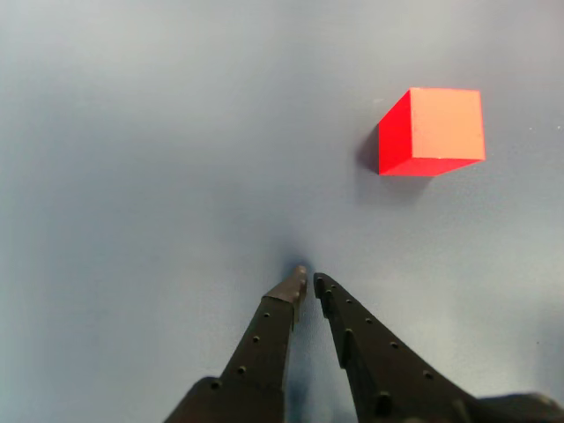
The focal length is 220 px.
Q: Roughly how far is point column 396, row 65 from point column 33, row 222 in the actual scene? Roughly is fine. Spell it out.
A: Eleven inches
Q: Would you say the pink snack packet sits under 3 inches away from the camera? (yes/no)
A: Pink snack packet not visible
Q: Point to the cube.
A: column 432, row 131
Q: Checking: how far is point column 482, row 171 from my camera right now? Roughly is fine. Spell it out.
A: Six inches
